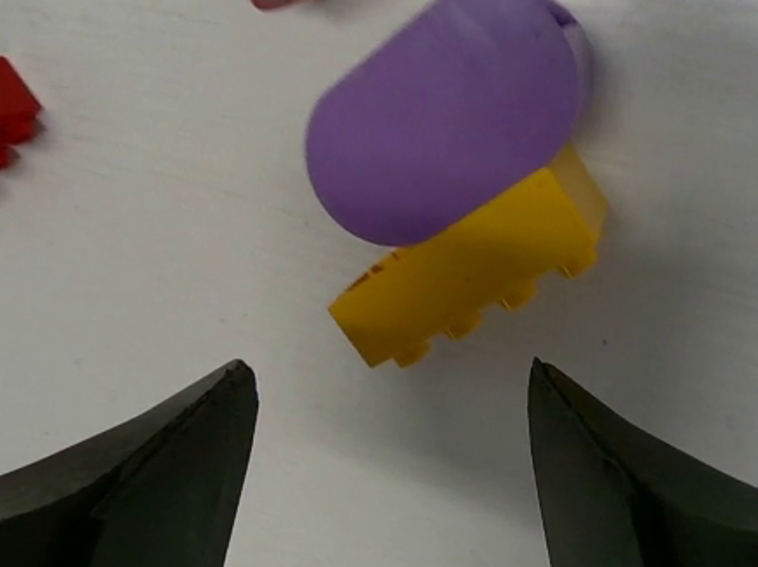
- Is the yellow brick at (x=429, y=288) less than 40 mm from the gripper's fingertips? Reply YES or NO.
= YES
